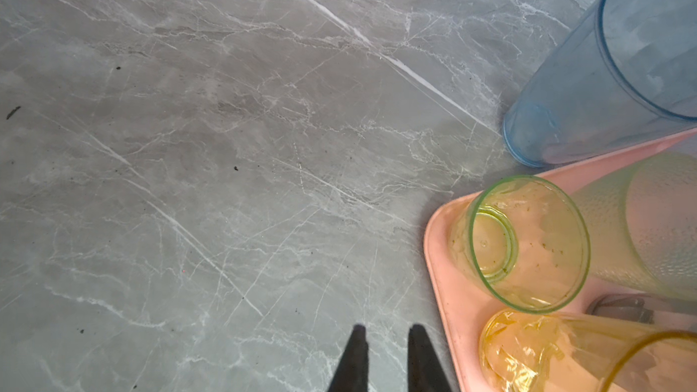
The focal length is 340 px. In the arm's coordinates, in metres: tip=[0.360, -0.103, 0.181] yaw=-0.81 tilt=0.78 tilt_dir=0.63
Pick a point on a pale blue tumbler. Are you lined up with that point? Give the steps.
Pale blue tumbler: at (641, 100)
Going straight down, the gripper lands at: (364, 295)
Offset right in the picture ~ 0.121 m
Offset up in the picture ~ 0.088 m
Picture right, in the arm's axes = (cos(yaw), sin(yaw)) = (cos(-0.81), sin(-0.81)) = (0.689, -0.724)
Picture up, in the arm's axes = (-sin(yaw), cos(yaw)) = (0.724, 0.689)
Move = offset right * picture right + offset up * picture up = 0.121 * (0.689, -0.724) + 0.088 * (0.724, 0.689) = (0.147, -0.027) m
New position = tip + move = (0.360, -0.103) + (0.147, -0.027) = (0.507, -0.130) m
Distance to move = sqrt(0.147**2 + (-0.027)**2) = 0.149 m
Lined up (within 0.02 m)? 0.149 >= 0.02, so no
